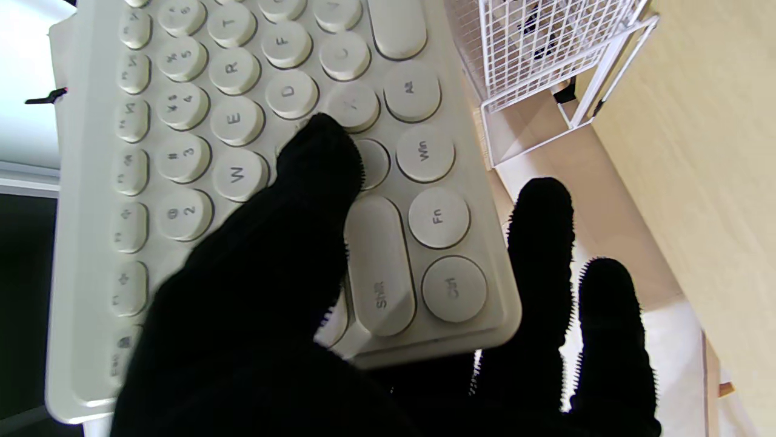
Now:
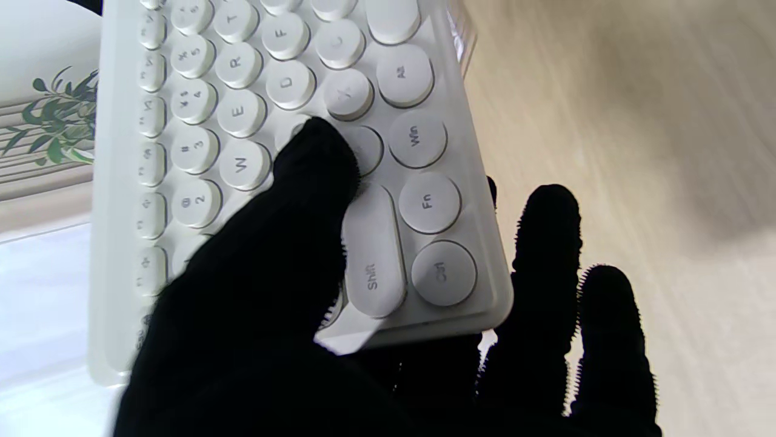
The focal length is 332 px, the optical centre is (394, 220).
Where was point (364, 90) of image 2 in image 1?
moved
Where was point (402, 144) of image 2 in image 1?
moved
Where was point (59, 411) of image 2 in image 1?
hidden
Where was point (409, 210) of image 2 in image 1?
moved
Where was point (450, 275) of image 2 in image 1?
moved
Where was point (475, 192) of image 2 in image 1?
moved
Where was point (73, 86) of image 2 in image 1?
hidden
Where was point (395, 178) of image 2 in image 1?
moved
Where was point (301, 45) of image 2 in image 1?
moved
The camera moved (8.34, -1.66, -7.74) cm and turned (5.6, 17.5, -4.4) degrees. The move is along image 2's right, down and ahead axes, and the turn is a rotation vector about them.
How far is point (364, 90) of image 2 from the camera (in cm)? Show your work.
Match in image 1: it moved, so can't triangulate
Depth by eye ≈ 11.1 cm
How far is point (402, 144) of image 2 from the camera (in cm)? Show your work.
Match in image 1: it moved, so can't triangulate
Depth by eye ≈ 10.5 cm
